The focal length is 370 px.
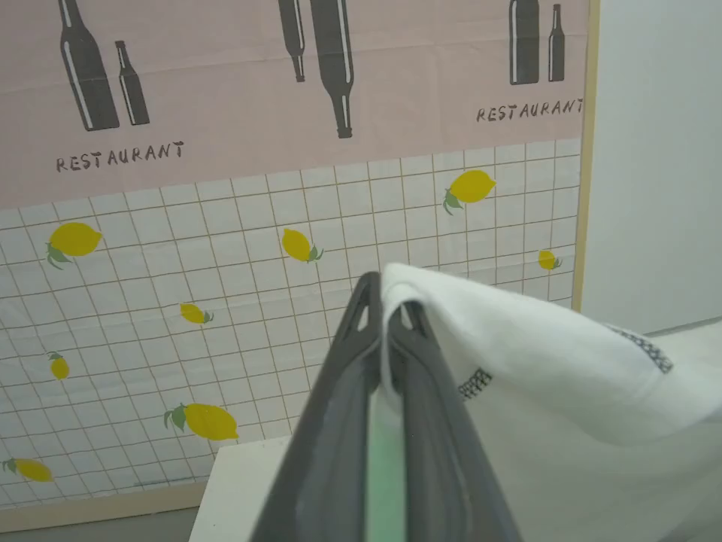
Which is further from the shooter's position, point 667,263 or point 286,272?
point 667,263

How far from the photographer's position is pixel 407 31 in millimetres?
487

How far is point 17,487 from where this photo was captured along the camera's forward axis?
2.242 ft

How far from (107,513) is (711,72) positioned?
4.611ft

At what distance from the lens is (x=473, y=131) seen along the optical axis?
542 mm

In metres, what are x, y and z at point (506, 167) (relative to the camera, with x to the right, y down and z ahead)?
(0.229, -0.163, 0.565)

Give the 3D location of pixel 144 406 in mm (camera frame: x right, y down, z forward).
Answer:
(-374, 235, 645)

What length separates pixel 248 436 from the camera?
691 millimetres

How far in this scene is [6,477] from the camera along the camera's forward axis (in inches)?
26.51

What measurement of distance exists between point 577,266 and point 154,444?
2.712 ft

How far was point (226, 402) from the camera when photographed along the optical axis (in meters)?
0.659

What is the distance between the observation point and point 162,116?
0.491 m

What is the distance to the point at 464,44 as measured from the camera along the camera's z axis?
0.501 m

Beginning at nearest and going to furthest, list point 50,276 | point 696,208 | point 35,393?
1. point 50,276
2. point 35,393
3. point 696,208

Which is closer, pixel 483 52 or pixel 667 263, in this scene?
pixel 483 52

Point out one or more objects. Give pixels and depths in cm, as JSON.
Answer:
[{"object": "white grid", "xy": [244, 226], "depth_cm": 55.4}, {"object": "pink poster", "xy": [214, 90], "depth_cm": 48.7}]

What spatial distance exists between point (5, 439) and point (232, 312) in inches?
19.08

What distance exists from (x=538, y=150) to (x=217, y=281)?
0.543 metres
